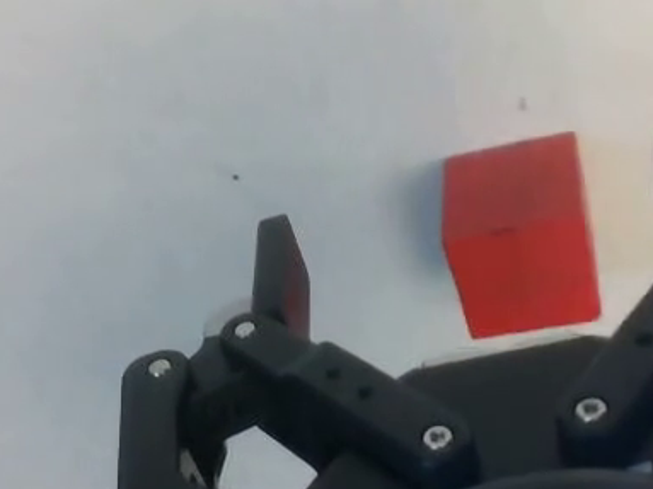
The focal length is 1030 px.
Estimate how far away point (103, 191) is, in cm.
41.7
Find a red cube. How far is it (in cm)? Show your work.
Location: (514, 215)
Edges: (445, 248), (588, 225)
Span in pixels = √((588 − 445)² + (248 − 225)²) = 145 px
Real span ≈ 4.8 cm
Depth = focal length × real span / span in pixels = 1030 × 4.8 / 145 = 34.1 cm
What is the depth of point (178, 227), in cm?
42.5
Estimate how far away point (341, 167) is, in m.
0.397
